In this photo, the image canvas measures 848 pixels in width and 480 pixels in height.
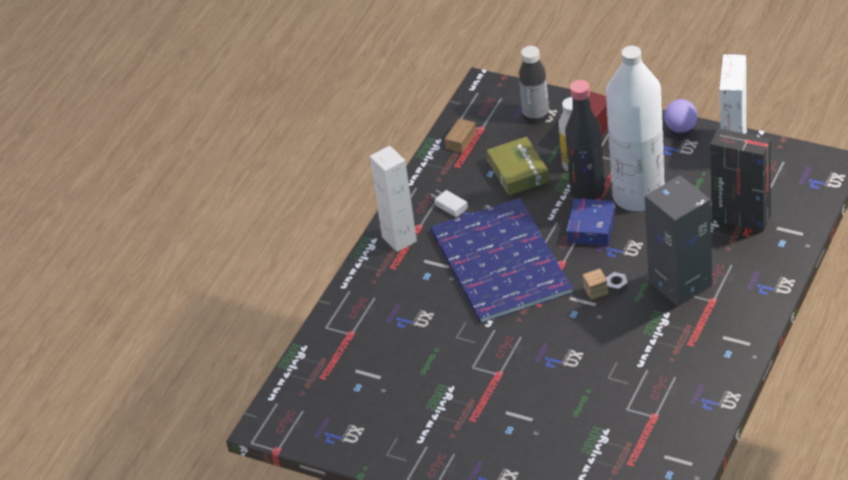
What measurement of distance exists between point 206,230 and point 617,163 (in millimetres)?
1496

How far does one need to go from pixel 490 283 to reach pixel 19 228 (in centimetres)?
170.6

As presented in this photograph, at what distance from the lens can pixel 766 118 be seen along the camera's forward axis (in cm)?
526.6

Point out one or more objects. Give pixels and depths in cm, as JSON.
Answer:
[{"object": "bottle", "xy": [634, 131], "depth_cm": 385.7}]

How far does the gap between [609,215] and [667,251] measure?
21.1 cm

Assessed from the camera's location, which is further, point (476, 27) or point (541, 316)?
point (476, 27)

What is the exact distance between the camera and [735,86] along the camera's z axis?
3.920 meters

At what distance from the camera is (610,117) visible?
3.870m

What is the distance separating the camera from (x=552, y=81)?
5.429 metres

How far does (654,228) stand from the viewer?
375.2 centimetres

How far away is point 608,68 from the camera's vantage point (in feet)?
17.854

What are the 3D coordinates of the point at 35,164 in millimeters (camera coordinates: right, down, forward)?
(-885, -172, 5403)

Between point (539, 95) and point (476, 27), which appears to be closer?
point (539, 95)

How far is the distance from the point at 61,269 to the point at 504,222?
1.490 meters

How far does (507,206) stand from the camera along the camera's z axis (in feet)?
13.142

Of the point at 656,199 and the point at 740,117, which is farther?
the point at 740,117

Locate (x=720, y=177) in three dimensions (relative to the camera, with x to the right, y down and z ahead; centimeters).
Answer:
(48.4, -10.2, 387.0)

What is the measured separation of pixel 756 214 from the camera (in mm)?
3895
